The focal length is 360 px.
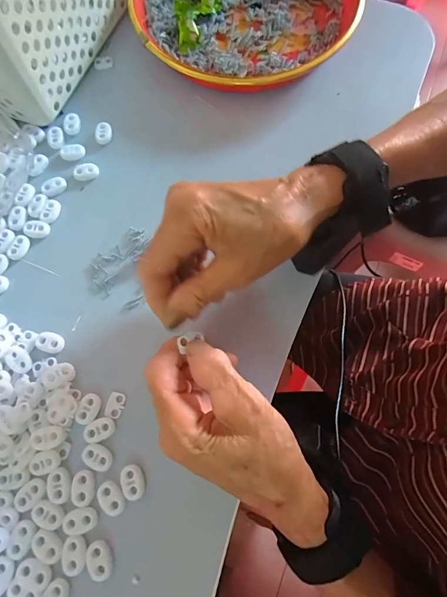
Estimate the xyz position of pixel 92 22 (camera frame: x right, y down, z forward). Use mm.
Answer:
(-121, -253, 330)

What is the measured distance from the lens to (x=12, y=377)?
0.27 meters

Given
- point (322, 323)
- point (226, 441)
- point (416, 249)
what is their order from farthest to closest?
point (416, 249), point (322, 323), point (226, 441)

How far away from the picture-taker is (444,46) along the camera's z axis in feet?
4.65

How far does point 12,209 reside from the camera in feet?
1.02

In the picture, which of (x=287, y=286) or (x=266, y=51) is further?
(x=266, y=51)

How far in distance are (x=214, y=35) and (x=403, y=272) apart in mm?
646

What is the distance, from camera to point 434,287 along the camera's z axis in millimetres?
405

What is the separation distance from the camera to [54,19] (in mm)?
290

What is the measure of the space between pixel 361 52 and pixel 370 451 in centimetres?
39.3

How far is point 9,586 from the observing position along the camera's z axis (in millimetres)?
223

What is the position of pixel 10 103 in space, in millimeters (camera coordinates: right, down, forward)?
(-182, -167, 308)

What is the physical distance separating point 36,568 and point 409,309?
40.3 cm

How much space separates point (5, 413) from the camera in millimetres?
252

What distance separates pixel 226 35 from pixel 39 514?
43.9 cm

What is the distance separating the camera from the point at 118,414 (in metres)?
0.26

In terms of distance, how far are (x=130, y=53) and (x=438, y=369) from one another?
0.41 m

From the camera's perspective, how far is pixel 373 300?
1.459 ft

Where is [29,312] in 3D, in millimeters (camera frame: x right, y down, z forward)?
(-156, 11, 288)

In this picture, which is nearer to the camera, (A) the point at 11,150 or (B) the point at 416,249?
(A) the point at 11,150

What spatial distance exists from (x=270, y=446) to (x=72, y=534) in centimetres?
14.8

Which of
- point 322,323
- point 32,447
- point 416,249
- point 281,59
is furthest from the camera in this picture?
point 416,249
